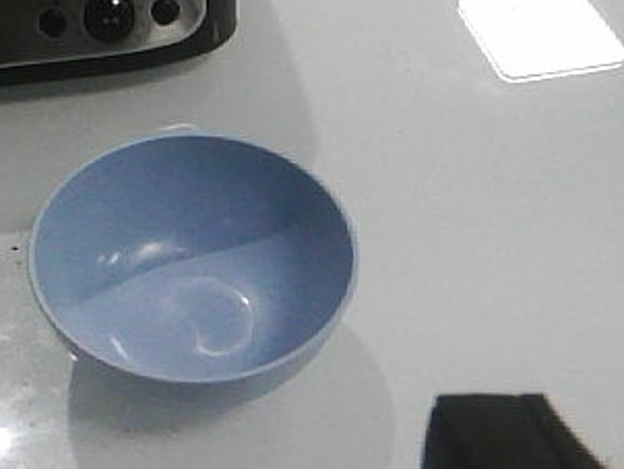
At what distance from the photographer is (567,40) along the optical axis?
2.007ft

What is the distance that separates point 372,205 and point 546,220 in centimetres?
8.3

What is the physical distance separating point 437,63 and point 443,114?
4.4 cm

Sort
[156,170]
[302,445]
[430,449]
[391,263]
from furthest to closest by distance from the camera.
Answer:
1. [391,263]
2. [156,170]
3. [302,445]
4. [430,449]

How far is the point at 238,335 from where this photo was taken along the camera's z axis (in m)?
0.442

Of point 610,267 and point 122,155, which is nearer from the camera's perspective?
point 122,155

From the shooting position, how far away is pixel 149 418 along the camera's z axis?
417 millimetres

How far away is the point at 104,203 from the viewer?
1.453 ft

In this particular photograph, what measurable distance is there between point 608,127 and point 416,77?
0.103 metres

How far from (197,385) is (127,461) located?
6.2cm

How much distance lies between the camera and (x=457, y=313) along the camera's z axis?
1.539 ft

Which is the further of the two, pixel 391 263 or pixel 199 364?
pixel 391 263

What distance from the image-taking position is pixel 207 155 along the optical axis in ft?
1.492

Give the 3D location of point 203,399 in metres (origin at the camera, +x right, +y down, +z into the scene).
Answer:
(-0.041, 0.062, 0.380)

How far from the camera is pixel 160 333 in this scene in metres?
0.437

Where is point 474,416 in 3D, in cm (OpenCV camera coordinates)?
(1.6, 1.8, 10.6)

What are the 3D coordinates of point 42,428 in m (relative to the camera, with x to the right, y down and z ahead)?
(-0.110, 0.080, 0.408)

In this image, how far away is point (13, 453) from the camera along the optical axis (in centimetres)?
39.9

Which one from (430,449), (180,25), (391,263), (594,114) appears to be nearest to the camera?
(430,449)

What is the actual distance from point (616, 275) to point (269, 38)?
0.770ft

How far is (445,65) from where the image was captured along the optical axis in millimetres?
589

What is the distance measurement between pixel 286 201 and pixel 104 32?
148mm

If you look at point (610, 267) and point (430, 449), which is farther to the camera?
point (610, 267)
